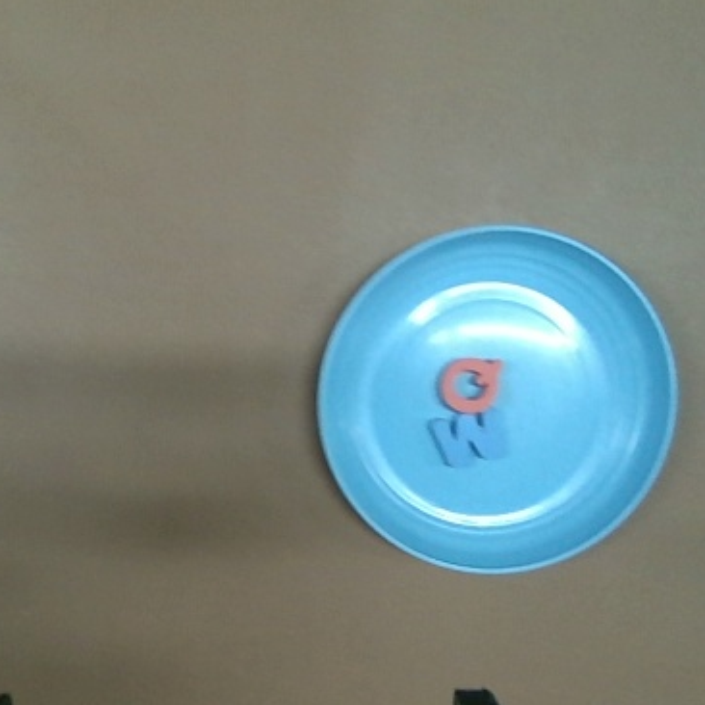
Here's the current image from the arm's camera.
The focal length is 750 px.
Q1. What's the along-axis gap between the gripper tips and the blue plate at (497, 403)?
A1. 0.278 m

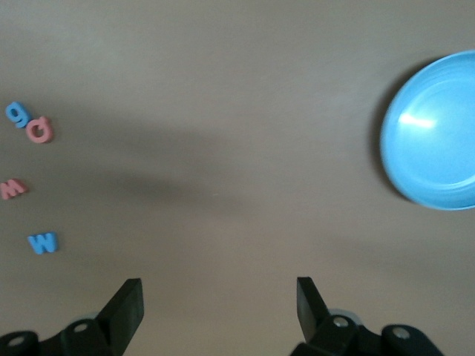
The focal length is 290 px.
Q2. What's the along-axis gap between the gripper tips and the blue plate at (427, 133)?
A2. 0.220 m

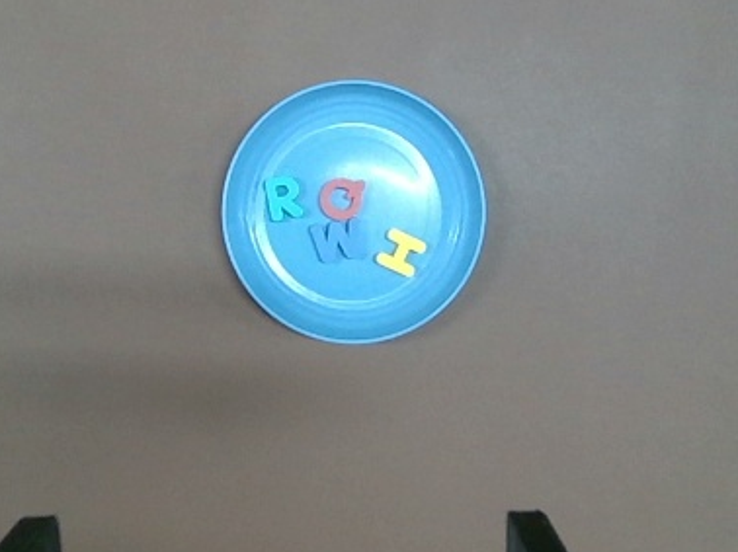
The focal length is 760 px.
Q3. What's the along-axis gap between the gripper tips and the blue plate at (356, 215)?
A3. 0.425 m

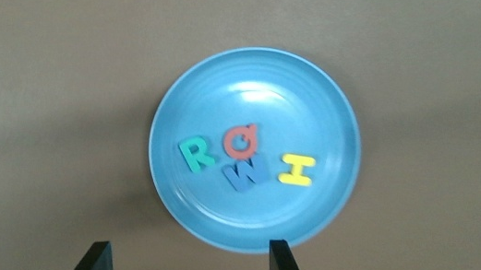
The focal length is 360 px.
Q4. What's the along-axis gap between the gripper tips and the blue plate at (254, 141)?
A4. 0.187 m

